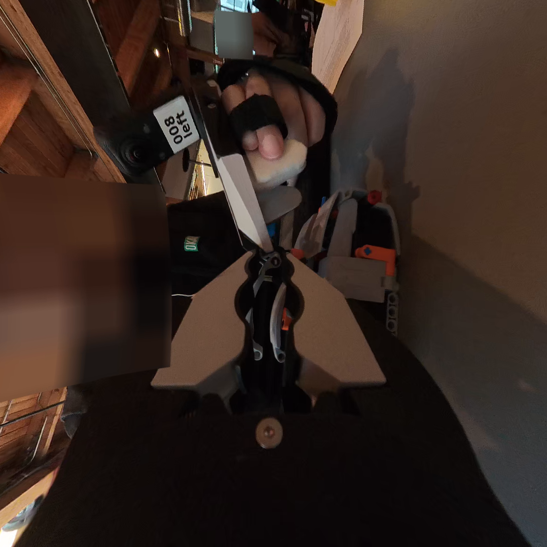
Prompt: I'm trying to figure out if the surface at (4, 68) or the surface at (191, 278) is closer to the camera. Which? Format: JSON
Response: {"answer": "surface at (191, 278)"}

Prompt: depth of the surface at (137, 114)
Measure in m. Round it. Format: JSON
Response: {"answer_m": 0.18}

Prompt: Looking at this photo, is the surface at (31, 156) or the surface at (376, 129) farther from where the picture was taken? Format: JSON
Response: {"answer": "surface at (31, 156)"}

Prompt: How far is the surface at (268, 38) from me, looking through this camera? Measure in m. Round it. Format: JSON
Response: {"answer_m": 2.48}

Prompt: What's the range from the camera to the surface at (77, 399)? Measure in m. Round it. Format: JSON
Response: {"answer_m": 0.32}

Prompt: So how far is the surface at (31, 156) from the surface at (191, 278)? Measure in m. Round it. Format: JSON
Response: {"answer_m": 4.15}

